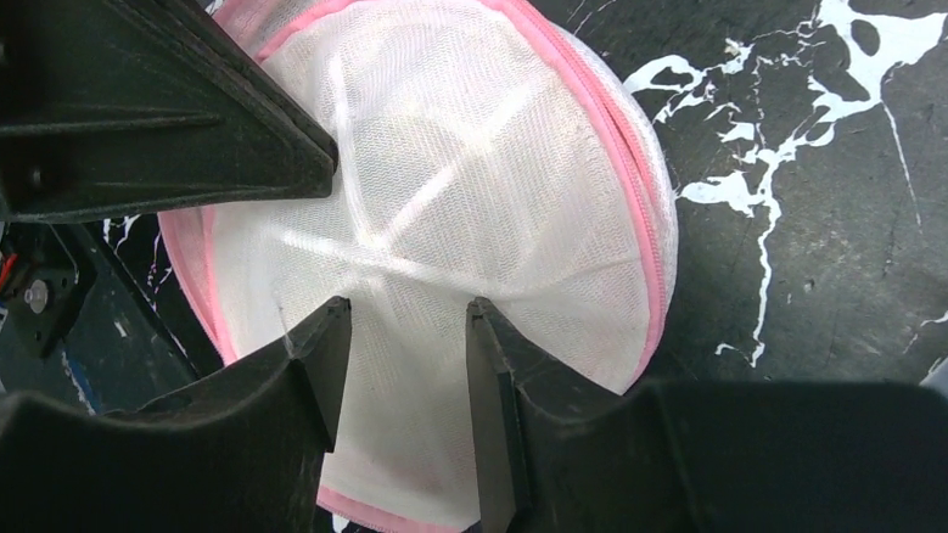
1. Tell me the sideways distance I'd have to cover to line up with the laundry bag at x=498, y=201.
2.6 cm right, roughly.
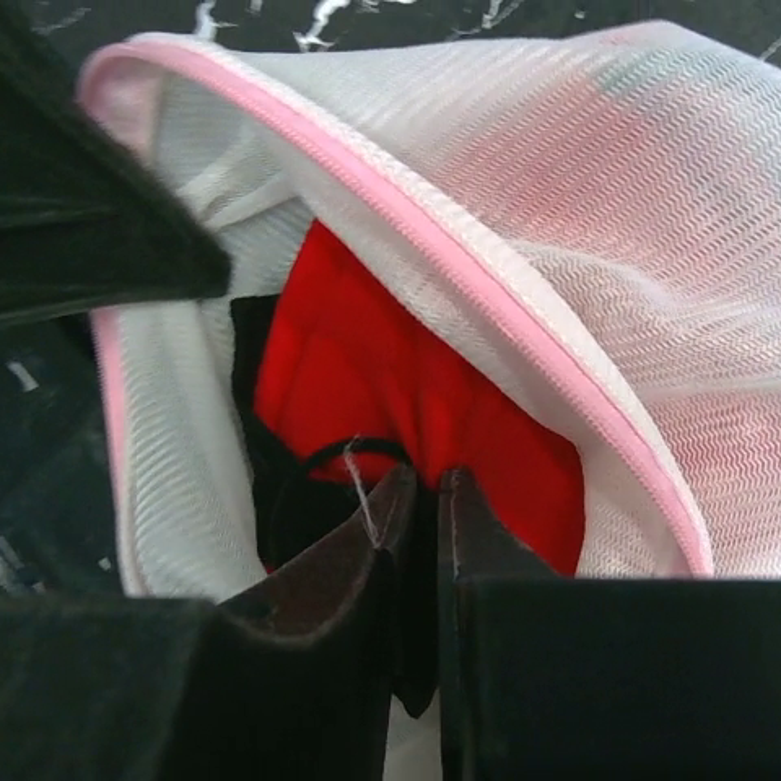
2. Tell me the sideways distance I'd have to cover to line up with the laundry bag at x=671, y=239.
5.0 cm right, roughly.
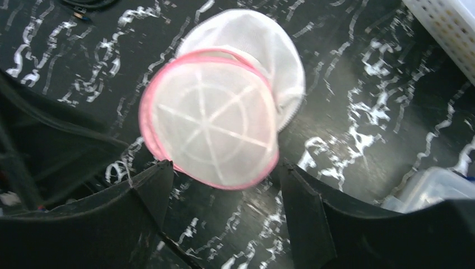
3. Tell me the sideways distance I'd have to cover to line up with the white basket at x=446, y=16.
19.7 cm right, roughly.
